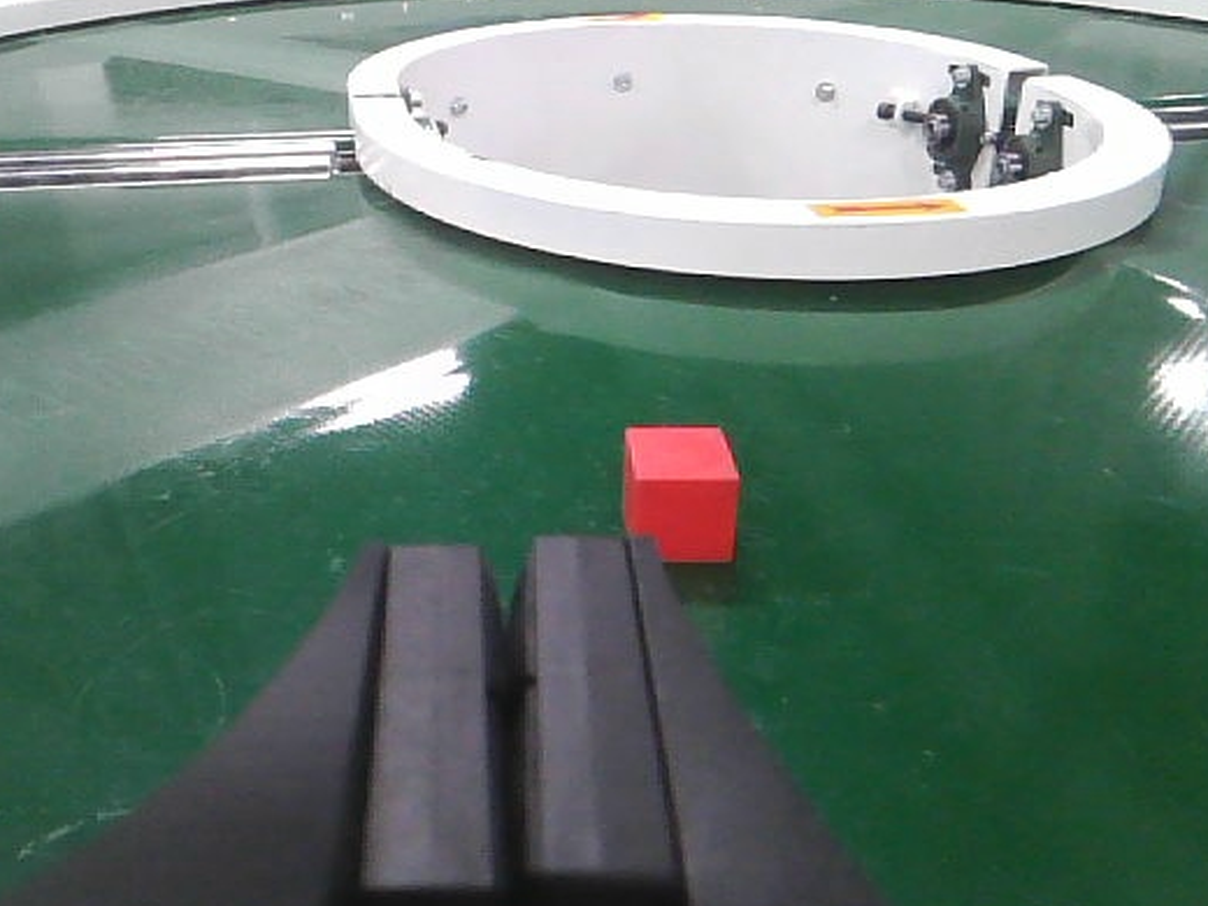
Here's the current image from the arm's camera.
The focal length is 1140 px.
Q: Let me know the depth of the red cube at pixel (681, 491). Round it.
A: 39 centimeters
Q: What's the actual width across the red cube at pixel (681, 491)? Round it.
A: 4 centimeters
